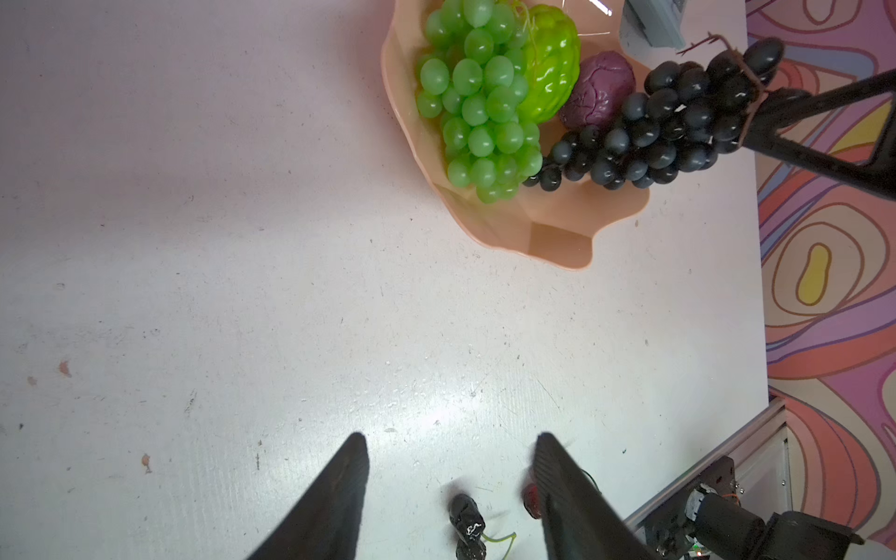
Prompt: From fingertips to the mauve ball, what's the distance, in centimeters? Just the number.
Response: 27.1

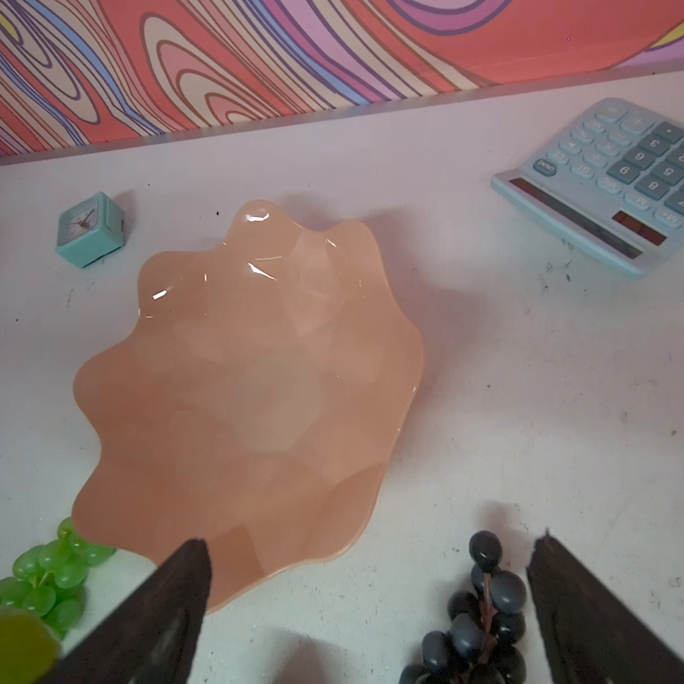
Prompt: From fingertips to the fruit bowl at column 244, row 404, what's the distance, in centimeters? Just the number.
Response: 23.5

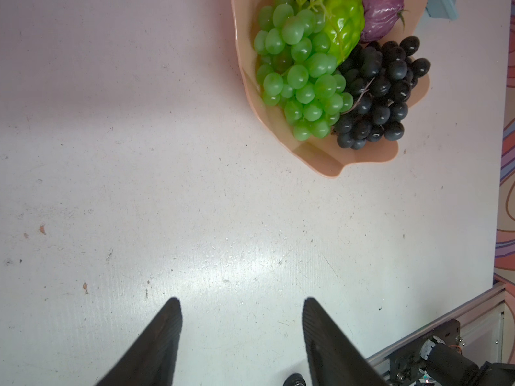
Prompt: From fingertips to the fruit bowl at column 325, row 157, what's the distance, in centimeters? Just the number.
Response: 19.3

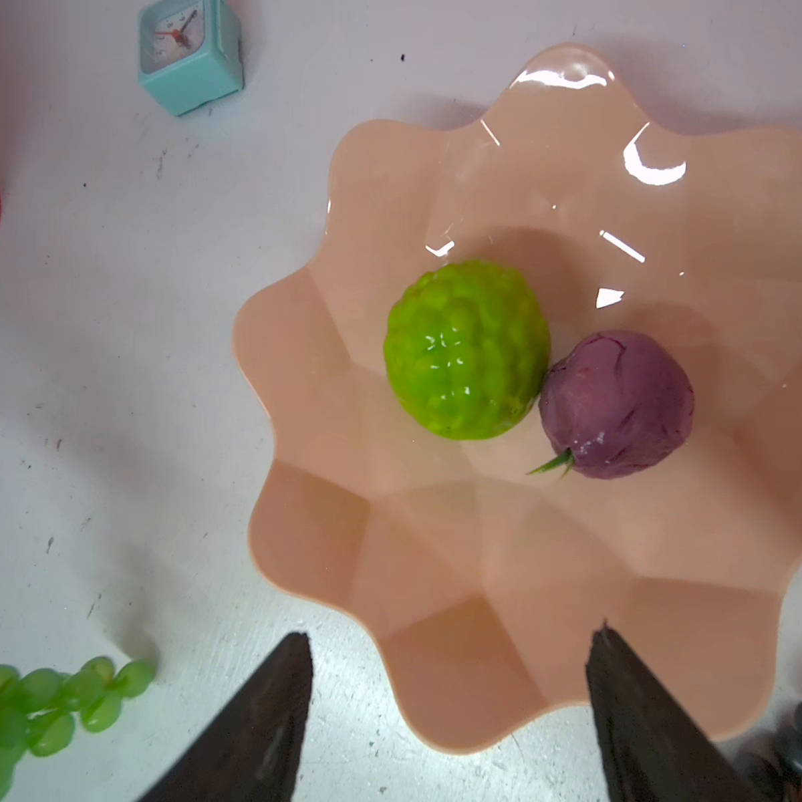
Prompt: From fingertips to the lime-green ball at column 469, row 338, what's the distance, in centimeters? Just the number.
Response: 10.6

